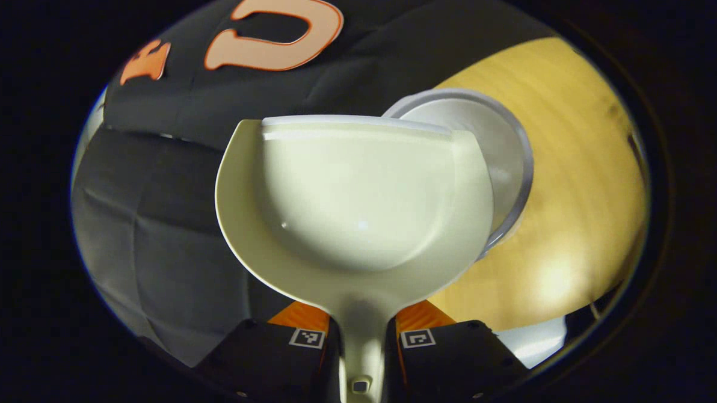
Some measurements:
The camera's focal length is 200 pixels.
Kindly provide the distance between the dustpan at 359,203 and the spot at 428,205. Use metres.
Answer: roughly 0.054 meters
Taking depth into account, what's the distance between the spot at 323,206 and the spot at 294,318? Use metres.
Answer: roughly 0.093 meters
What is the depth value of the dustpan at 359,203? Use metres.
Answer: roughly 0.144 meters
